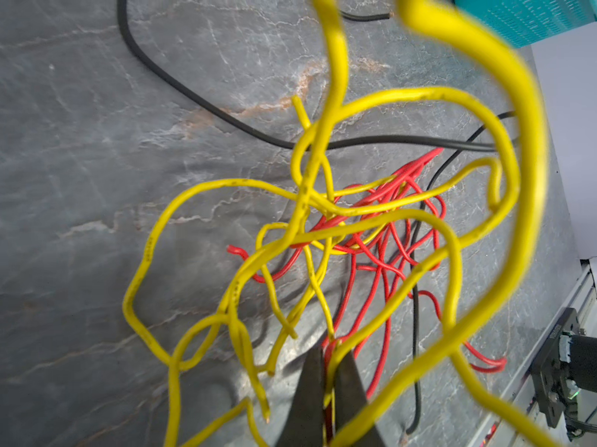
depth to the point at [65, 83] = 10.3 cm
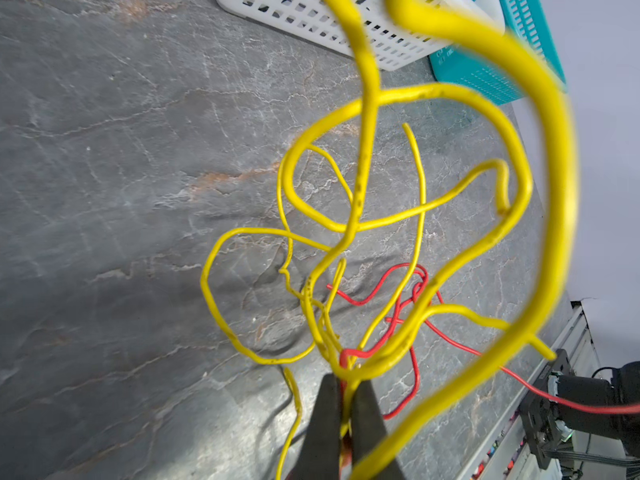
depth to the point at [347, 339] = 19.4 cm
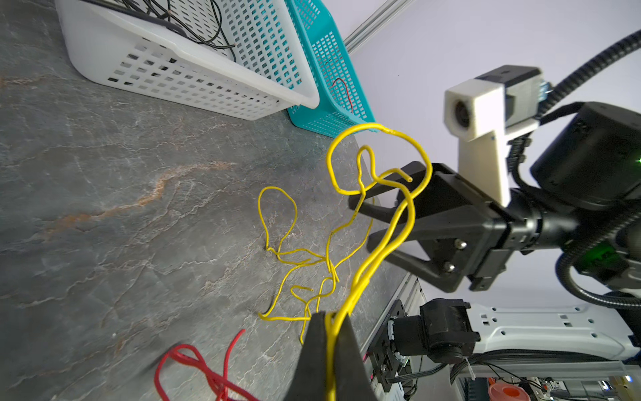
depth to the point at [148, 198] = 20.2 cm
